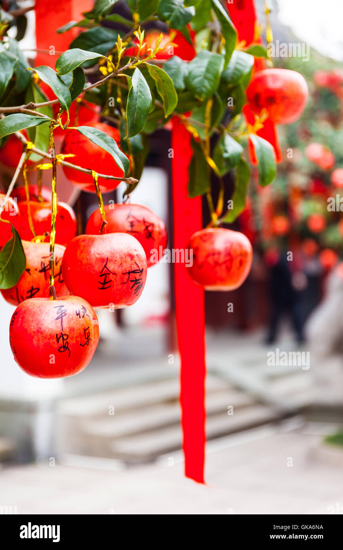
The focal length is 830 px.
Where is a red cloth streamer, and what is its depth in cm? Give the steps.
Location: (187, 311)
Edge pixels: (176, 119), (196, 479)
Span in pixels = sqrt((196 - 176)^2 + (479 - 119)^2) = 361 px
Real span ≈ 39.3 cm
Distance from the camera = focal length * real span / span in pixels = 830 * 39.3 / 361 = 90.4 cm
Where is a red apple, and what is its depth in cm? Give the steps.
Location: (53, 336)
Edge pixels: (10, 345), (97, 325)
Span in pixels = sqrt((97 - 10)^2 + (345 - 325)^2) = 89 px
Real span ≈ 7.1 cm
Distance from the camera = focal length * real span / span in pixels = 830 * 7.1 / 89 = 66.2 cm
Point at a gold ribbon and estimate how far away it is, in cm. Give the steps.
Location: (99, 200)
Edge pixels: (94, 170), (101, 234)
Span in pixels = sqrt((101 - 94)^2 + (234 - 170)^2) = 64 px
Real span ≈ 5.2 cm
Distance from the camera = focal length * real span / span in pixels = 830 * 5.2 / 64 = 67.4 cm
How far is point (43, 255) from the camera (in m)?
0.720
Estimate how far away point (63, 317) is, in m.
0.648
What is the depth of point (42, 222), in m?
0.765
